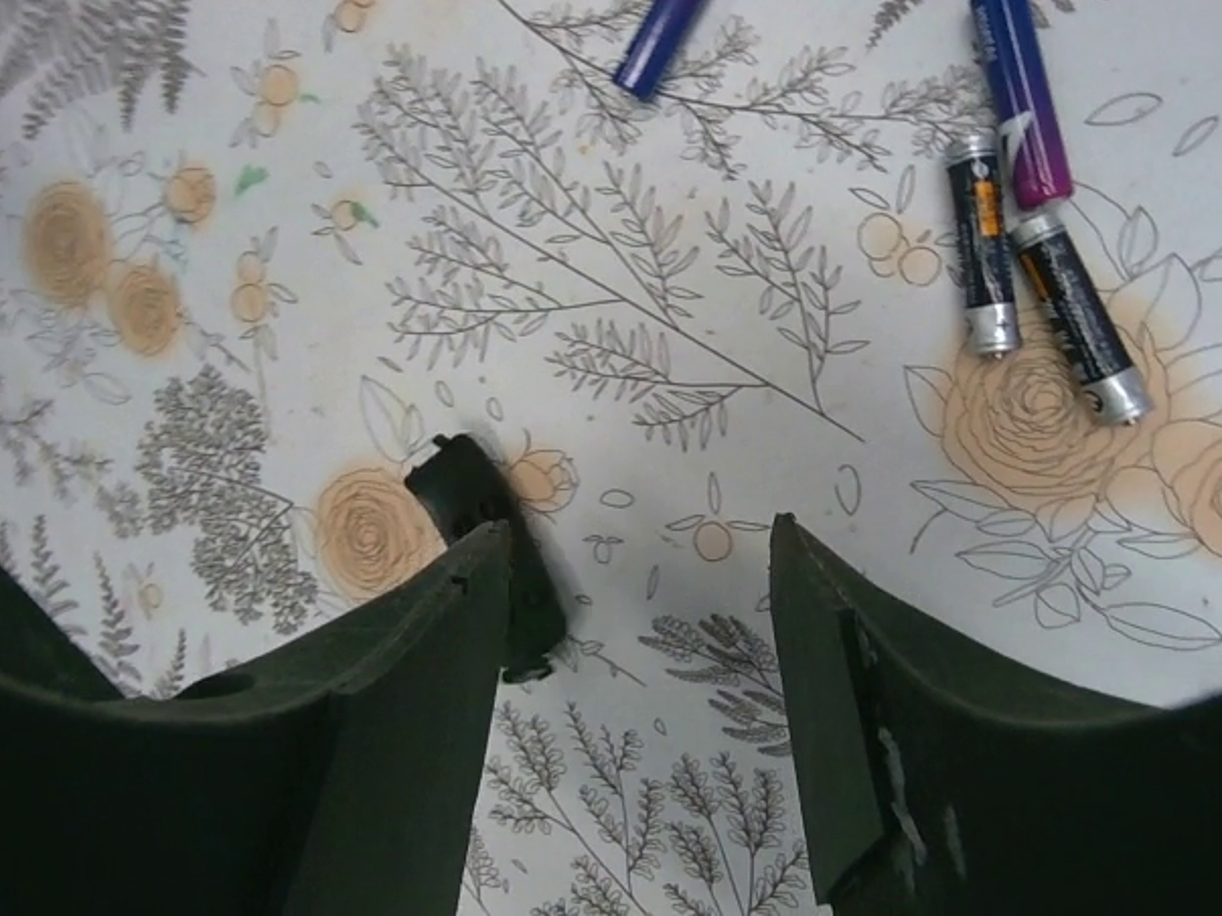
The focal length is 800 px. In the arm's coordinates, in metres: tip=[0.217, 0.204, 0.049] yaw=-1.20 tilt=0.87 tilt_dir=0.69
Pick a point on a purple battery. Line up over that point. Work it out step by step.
Purple battery: at (1040, 181)
Spot straight below the gripper: (700, 510)
Offset right in the picture ≈ 0.069 m
Offset up in the picture ≈ 0.068 m
Picture right, in the arm's axes = (cos(yaw), sin(yaw)) = (cos(-1.20), sin(-1.20)) = (0.362, -0.932)
Picture up, in the arm's axes = (-sin(yaw), cos(yaw)) = (0.932, 0.362)
Move = offset right × picture right + offset up × picture up = 0.069 × (0.362, -0.932) + 0.068 × (0.932, 0.362) = (0.088, -0.040) m
Target = tip + move = (0.217, 0.204) + (0.088, -0.040) = (0.305, 0.164) m
Distance to move = √(0.088² + (-0.040)²) = 0.097 m
Lined up before moving (within 0.02 m)? 0.097 ≥ 0.02, so no
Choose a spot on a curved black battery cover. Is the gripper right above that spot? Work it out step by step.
Curved black battery cover: at (459, 485)
Spot straight below the gripper: (700, 510)
Offset right in the picture ≈ -0.060 m
Offset up in the picture ≈ 0.005 m
Picture right, in the arm's axes = (cos(yaw), sin(yaw)) = (cos(-1.20), sin(-1.20)) = (0.362, -0.932)
Picture up, in the arm's axes = (-sin(yaw), cos(yaw)) = (0.932, 0.362)
Move = offset right × picture right + offset up × picture up = -0.060 × (0.362, -0.932) + 0.005 × (0.932, 0.362) = (-0.017, 0.058) m
Target = tip + move = (0.217, 0.204) + (-0.017, 0.058) = (0.200, 0.262) m
Distance to move = √((-0.017)² + 0.058²) = 0.060 m
Lined up (within 0.02 m)? 0.060 ≥ 0.02, so no
